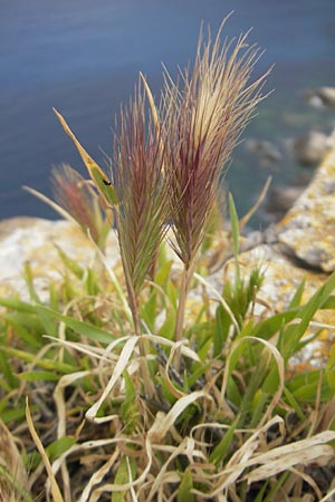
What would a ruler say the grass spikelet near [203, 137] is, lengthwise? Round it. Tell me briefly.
Around 4 inches, longest side.

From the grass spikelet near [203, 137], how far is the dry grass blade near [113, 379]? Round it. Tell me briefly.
roughly 3 inches

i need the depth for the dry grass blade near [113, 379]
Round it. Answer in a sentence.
I'd say 11 inches.

